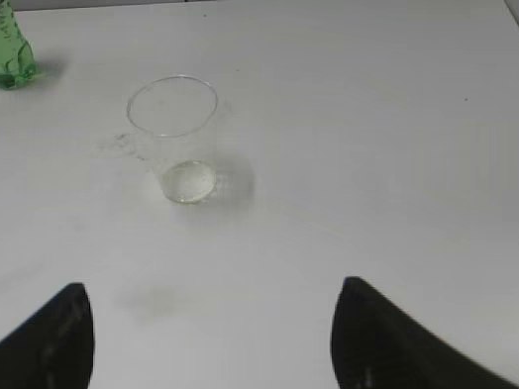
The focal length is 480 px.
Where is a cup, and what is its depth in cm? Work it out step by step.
Position in the image: (171, 111)
Endpoints: (170, 199), (173, 76)
Apparent span = √((173 − 170)² + (199 − 76)²) = 123 px
Real span ≈ 10.5 cm
Depth = focal length × real span ÷ apparent span = 480 × 10.5 ÷ 123 = 41.0 cm
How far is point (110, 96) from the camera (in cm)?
54.0
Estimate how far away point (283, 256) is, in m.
0.396
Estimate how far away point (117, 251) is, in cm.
41.3
